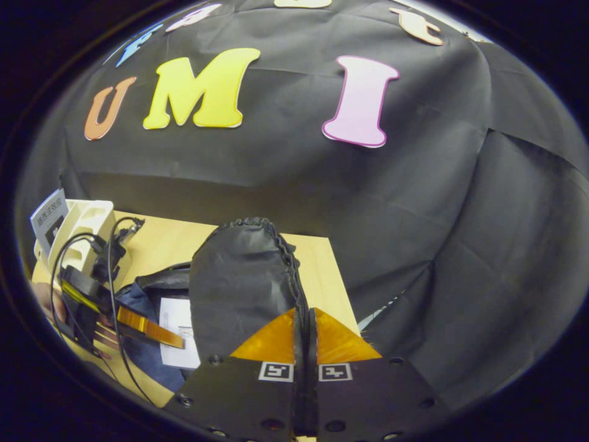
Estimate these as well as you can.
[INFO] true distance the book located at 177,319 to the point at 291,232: 48 cm
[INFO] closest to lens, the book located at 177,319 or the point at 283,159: The book located at 177,319
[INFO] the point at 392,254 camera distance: 68 cm
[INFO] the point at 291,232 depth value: 70 cm
